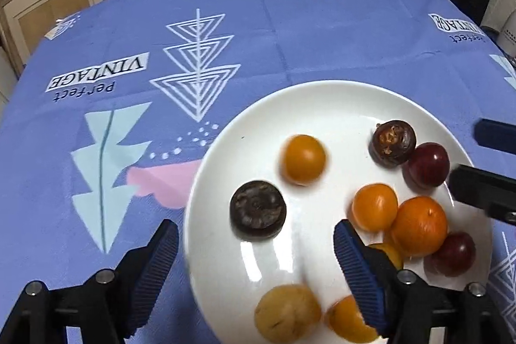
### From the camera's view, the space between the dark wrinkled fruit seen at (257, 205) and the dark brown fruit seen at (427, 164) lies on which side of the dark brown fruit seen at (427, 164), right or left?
left

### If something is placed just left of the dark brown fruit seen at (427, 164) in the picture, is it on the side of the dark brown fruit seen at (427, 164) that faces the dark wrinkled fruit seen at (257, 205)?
yes

